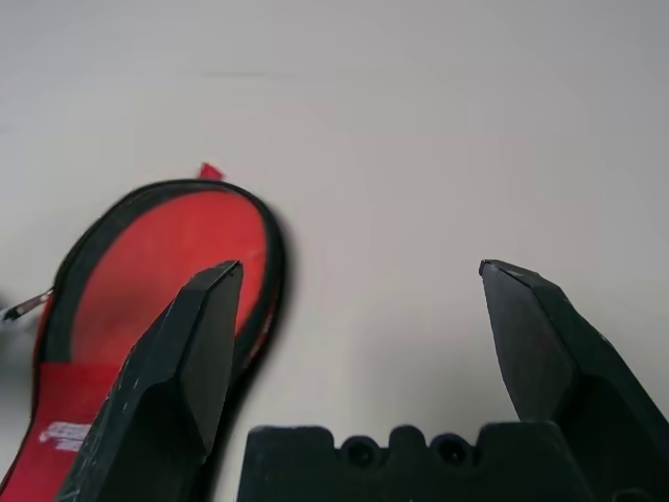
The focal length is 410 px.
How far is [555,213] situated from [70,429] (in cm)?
32.5

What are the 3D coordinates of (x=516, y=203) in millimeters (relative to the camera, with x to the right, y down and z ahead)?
(125, -31, 272)

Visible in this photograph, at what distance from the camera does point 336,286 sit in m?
0.268

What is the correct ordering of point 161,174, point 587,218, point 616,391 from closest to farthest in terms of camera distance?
point 616,391 → point 587,218 → point 161,174

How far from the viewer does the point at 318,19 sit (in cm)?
46.6

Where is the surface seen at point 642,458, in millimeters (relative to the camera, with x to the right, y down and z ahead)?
(50, 33, 65)

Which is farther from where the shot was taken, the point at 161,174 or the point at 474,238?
the point at 161,174

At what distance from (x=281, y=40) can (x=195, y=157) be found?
0.185 m

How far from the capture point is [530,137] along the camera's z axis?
0.301 meters

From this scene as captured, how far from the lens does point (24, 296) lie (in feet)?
1.051

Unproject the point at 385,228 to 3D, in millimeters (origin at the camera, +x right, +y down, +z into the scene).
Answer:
(39, -15, 285)

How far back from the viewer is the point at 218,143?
0.376m

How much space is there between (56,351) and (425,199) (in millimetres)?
274

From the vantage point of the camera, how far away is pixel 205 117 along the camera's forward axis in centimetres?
40.4

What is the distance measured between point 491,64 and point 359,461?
0.381 m

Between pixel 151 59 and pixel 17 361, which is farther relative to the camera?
pixel 151 59

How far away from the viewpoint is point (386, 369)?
23.0 cm

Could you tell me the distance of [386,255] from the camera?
272 millimetres

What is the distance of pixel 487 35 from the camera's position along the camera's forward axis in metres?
0.383

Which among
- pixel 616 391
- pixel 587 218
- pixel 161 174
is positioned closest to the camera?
pixel 616 391

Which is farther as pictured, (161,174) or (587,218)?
(161,174)

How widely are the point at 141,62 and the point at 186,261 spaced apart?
33.8 cm

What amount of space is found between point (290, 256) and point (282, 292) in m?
0.028
